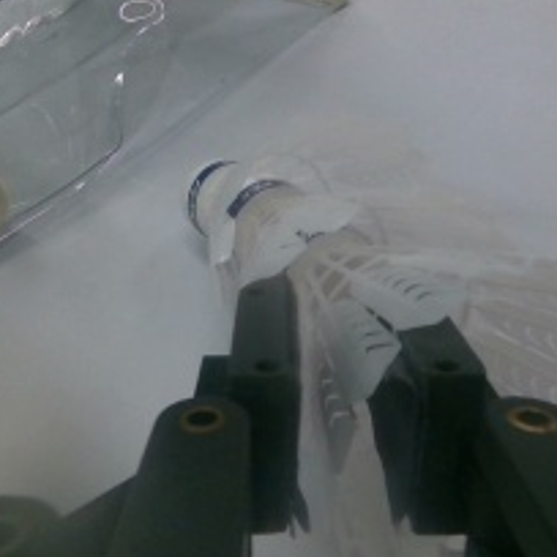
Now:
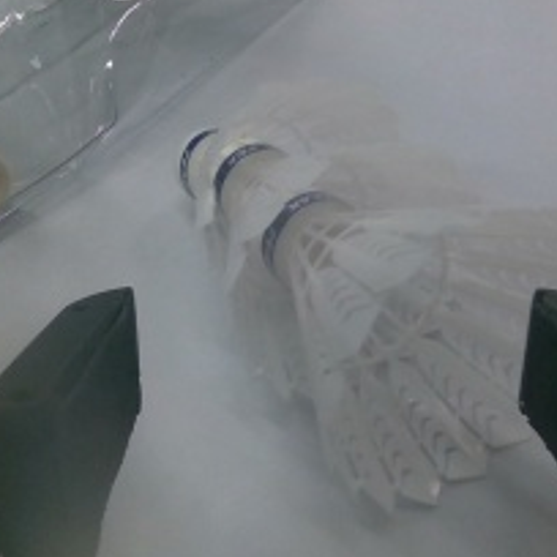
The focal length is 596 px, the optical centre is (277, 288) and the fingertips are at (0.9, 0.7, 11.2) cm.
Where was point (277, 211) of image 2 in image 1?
[294, 252]
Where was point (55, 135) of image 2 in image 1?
[57, 155]
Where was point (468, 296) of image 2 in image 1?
[487, 349]
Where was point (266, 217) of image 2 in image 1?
[282, 258]
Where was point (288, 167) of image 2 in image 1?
[306, 207]
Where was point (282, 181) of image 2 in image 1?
[300, 221]
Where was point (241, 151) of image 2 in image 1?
[256, 186]
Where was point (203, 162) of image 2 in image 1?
[216, 195]
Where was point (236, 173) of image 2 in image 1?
[250, 208]
